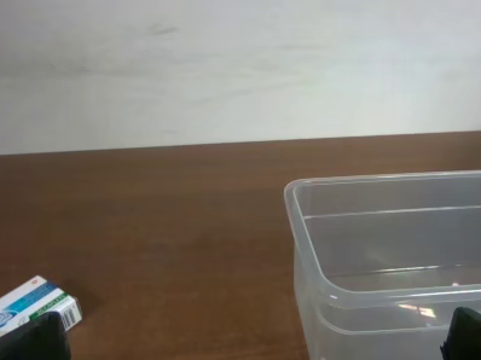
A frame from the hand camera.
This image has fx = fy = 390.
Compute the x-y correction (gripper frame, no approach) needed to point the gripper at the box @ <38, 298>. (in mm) left by 172 and down by 134
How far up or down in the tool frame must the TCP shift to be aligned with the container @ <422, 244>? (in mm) down by 122
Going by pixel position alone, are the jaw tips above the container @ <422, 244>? no
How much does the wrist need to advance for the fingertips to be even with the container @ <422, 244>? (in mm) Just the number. 221
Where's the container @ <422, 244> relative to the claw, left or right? right
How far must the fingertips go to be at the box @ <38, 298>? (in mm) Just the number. 273
